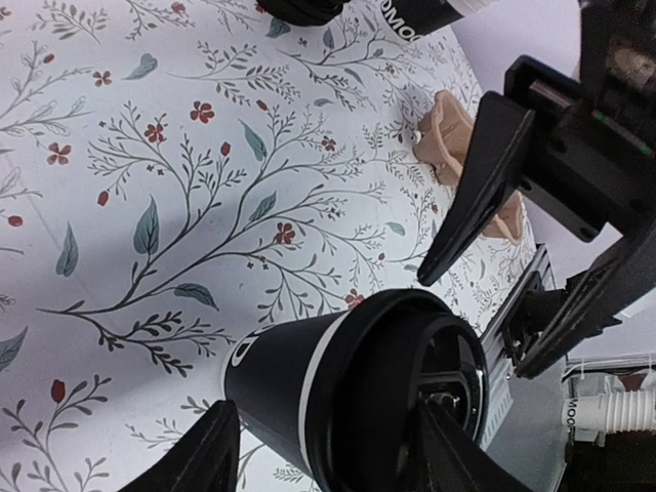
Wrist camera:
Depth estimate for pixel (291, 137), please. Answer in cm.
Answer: 25cm
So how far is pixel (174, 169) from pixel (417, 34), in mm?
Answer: 339mm
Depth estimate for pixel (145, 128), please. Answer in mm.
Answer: 177mm
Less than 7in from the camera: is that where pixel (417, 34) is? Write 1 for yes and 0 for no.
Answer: 0
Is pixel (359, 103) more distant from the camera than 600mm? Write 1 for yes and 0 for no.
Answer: 0
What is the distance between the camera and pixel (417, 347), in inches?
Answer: 4in
